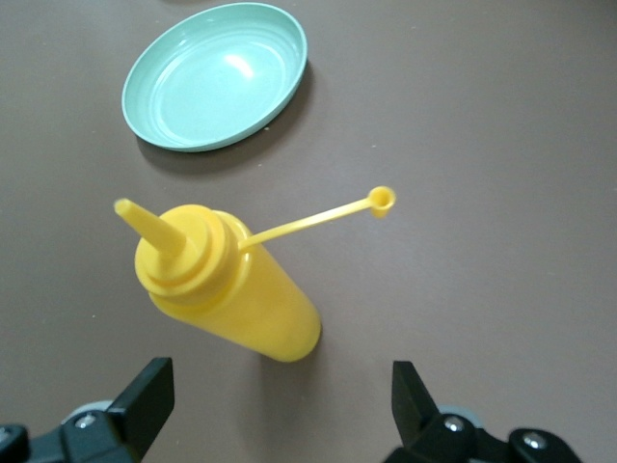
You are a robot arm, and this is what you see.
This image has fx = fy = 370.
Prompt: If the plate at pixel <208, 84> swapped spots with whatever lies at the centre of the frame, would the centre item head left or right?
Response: left

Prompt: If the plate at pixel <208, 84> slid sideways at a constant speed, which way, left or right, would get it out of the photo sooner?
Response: left

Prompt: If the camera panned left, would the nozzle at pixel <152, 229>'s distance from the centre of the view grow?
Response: no

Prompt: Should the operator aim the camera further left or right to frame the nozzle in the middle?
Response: left

